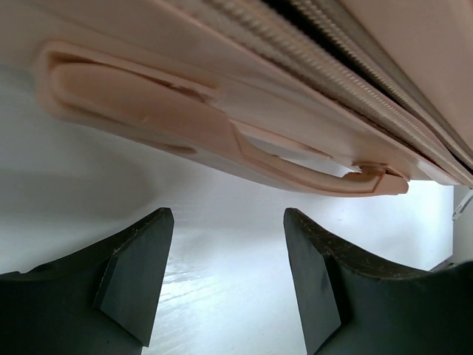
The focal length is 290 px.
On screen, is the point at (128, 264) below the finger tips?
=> yes
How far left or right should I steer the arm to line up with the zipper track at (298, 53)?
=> 20 millimetres to the right
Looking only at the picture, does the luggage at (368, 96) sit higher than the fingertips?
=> yes
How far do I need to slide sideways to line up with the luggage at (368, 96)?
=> 46 millimetres to the right
